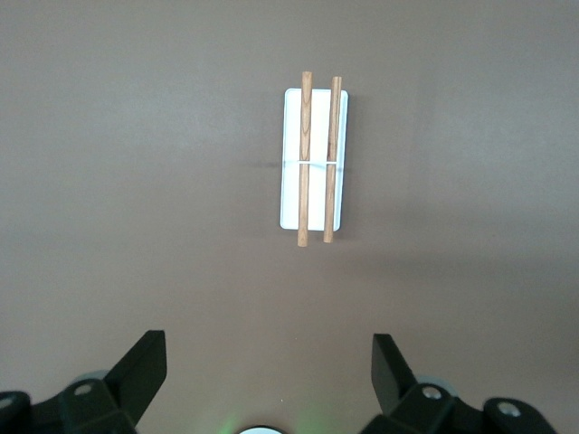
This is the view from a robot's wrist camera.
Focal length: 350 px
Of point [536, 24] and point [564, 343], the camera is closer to point [536, 24].
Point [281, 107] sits 23.7 in from the camera.
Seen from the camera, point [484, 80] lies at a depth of 22.9 in.
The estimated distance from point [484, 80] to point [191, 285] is 24.7 in.
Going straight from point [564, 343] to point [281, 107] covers 26.8 in.
